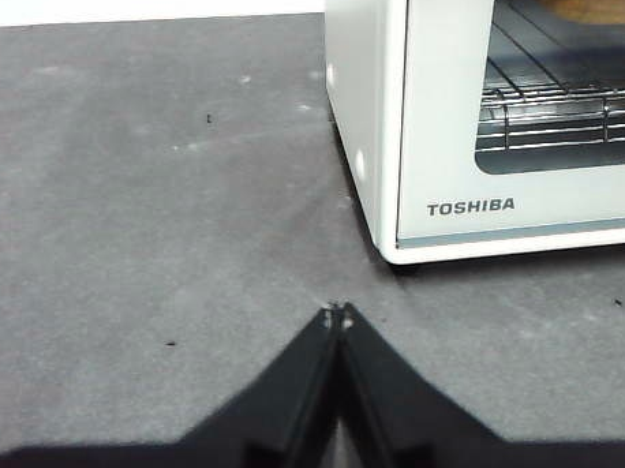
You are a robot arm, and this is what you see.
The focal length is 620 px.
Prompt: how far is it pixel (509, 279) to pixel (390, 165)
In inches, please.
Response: 4.0 in

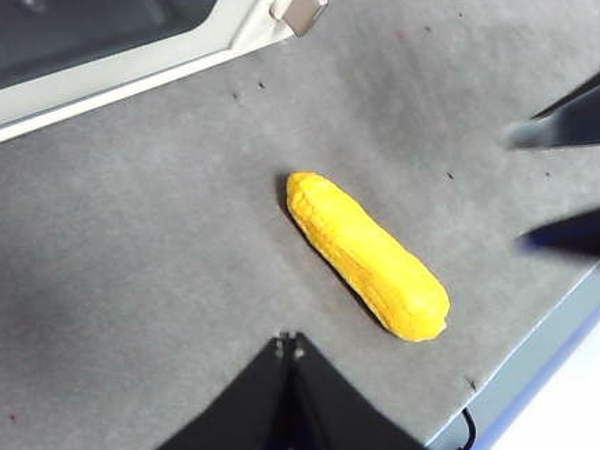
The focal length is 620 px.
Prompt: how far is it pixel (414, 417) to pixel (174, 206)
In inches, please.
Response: 7.7 in

